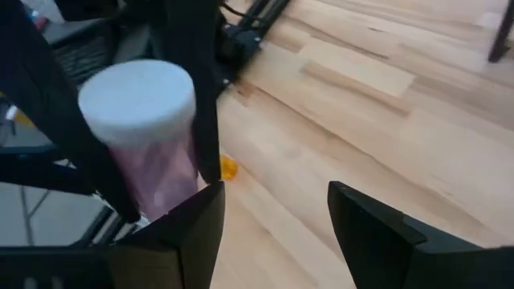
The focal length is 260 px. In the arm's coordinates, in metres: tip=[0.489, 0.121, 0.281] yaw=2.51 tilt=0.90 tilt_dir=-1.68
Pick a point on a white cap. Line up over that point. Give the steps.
White cap: at (138, 99)
Spot straight below the gripper: (279, 191)
Error right in the picture ≈ -0.001 m
Error up in the picture ≈ 0.008 m
Picture right, in the arm's axes = (cos(yaw), sin(yaw)) = (cos(2.51), sin(2.51)) = (-0.807, 0.590)
Picture up, in the arm's axes = (-sin(yaw), cos(yaw)) = (-0.590, -0.807)
Move = error right × picture right + error up × picture up = -0.001 × (-0.807, 0.590) + 0.008 × (-0.590, -0.807) = (-0.004, -0.007) m
Target = tip + move = (0.489, 0.121) + (-0.004, -0.007) = (0.485, 0.114) m
Length of the move = √((-0.004)² + (-0.007)²) = 0.008 m
Lined up before the move (within 0.02 m)? 0.008 < 0.02, so yes
